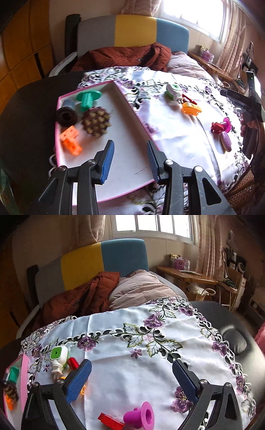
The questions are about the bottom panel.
Would the white-and-green plug seen at (x=59, y=357) be farther from the viewpoint than the wooden desk seen at (x=185, y=275)? -> No
Can you tell if the magenta spool seen at (x=140, y=416) is closer to the camera than the spot at (x=153, y=353)? -> Yes
distance the wooden desk seen at (x=185, y=275) and the white-and-green plug seen at (x=59, y=357)
In m, please. Number only. -> 0.931
Please compute the straight-line distance between the floral cloth seen at (x=126, y=373) and the magenta spool seen at (x=140, y=416). In m, please. Number only. -> 0.105
